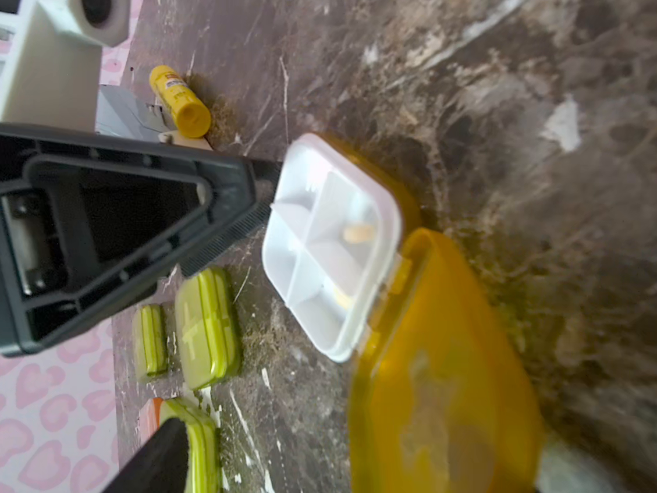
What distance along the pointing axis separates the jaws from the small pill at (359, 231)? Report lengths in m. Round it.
roughly 0.06 meters

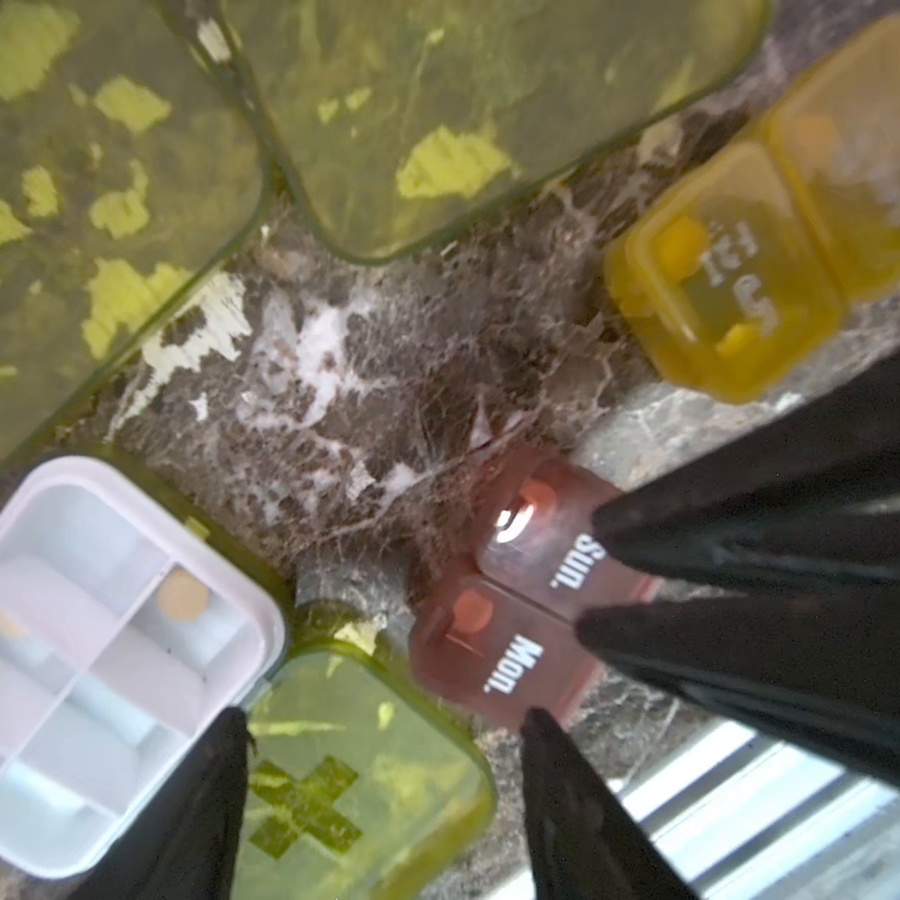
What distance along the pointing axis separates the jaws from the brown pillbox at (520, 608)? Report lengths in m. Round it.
roughly 0.02 meters

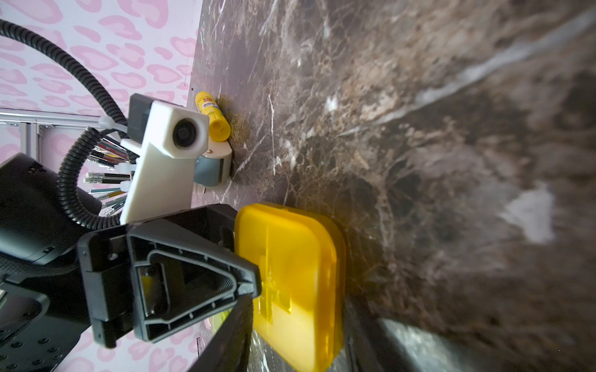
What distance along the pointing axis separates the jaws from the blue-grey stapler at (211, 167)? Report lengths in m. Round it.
roughly 0.15 meters

